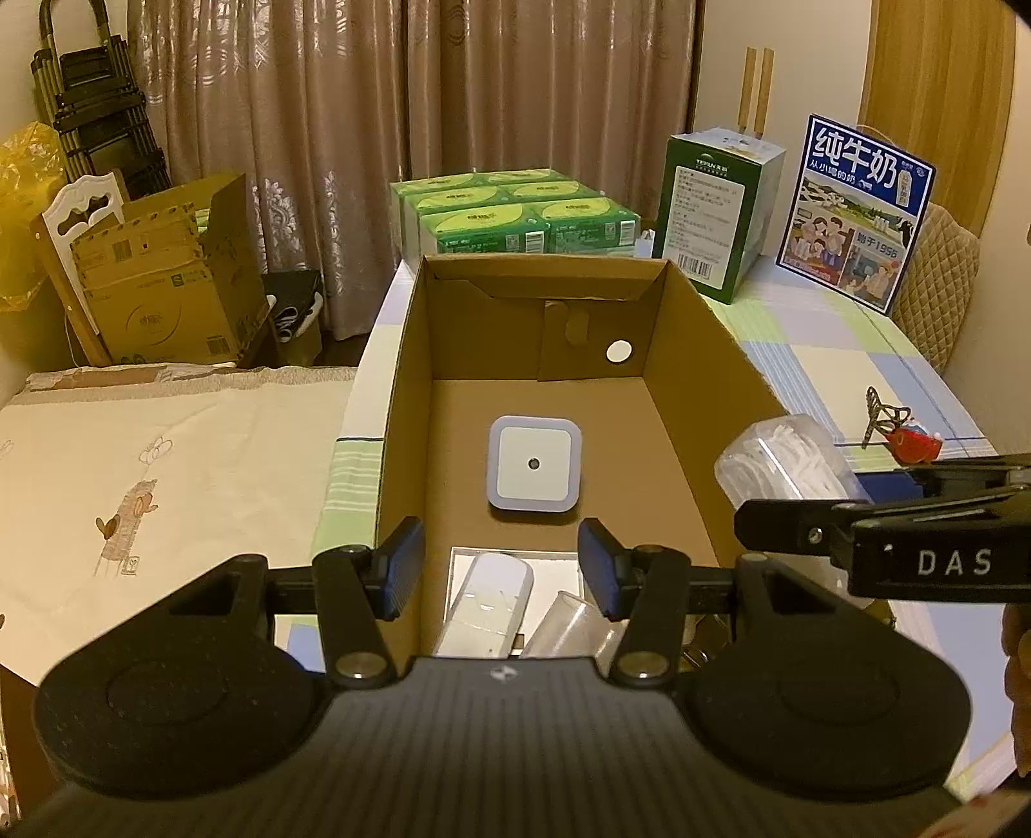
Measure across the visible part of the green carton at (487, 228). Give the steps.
True size ≈ 14.0 cm
Edge pixels: (420, 229), (546, 228)
Apparent size = √((546 − 420)² + (229 − 228)²) = 126 px
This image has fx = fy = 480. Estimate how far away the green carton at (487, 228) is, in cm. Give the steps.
Distance = focal length × true size ÷ apparent size = 480 × 14.0 ÷ 126 = 53.3 cm
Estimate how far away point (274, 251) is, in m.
1.546
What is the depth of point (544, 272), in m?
0.380
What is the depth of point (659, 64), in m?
1.180
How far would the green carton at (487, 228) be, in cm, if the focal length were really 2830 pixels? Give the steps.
Distance = focal length × true size ÷ apparent size = 2830 × 14.0 ÷ 126 = 314.4 cm
